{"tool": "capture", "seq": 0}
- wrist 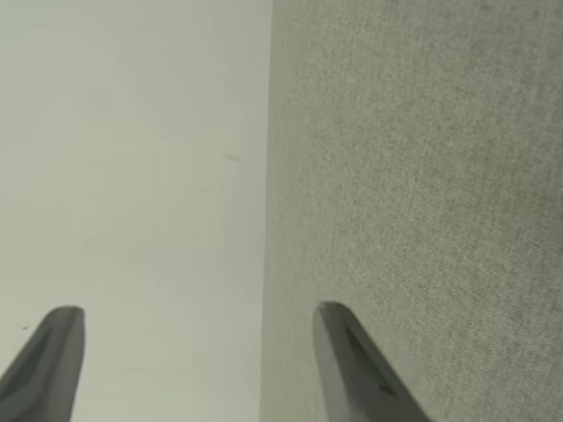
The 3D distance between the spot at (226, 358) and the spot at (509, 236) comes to 0.568 metres.
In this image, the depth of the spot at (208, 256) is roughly 0.632 metres.
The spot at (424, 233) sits 0.201 metres from the camera.
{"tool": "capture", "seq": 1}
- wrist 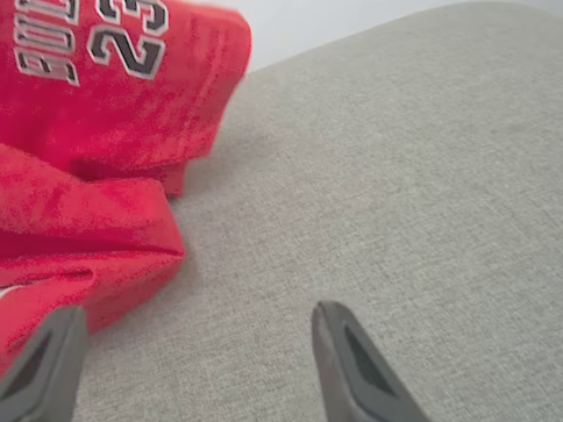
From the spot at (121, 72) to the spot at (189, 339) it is 0.119 metres.
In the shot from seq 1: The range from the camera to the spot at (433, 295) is 0.221 metres.
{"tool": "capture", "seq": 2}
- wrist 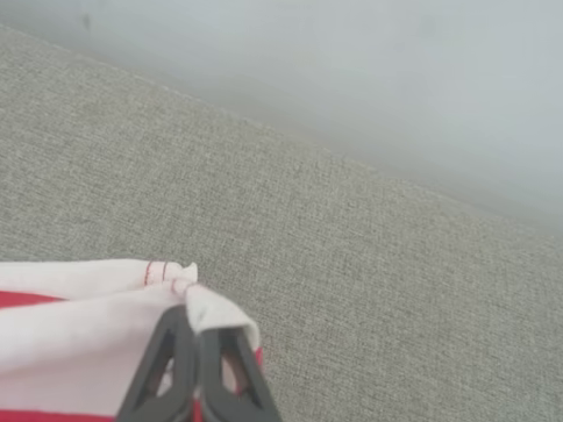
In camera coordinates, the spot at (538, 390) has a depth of 0.225 metres.
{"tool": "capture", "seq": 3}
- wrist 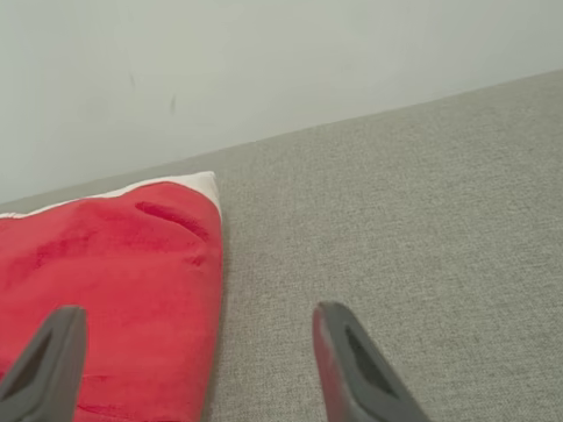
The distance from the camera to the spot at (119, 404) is 0.196 metres.
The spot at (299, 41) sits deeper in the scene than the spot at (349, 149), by 0.182 metres.
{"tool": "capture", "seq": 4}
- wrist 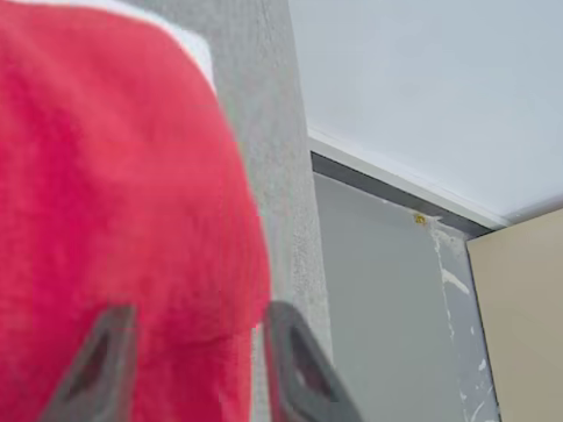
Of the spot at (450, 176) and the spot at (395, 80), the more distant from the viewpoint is the spot at (450, 176).
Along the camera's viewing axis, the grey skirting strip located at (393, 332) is 0.778 metres out.
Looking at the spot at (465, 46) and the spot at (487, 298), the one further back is the spot at (487, 298).
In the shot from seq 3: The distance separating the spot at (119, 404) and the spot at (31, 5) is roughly 0.498 metres.
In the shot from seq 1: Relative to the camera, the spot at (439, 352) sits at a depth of 0.199 metres.
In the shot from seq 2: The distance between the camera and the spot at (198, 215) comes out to 0.227 metres.
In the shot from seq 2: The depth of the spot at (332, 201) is 0.255 metres.
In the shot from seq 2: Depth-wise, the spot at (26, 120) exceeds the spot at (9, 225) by 0.035 metres.
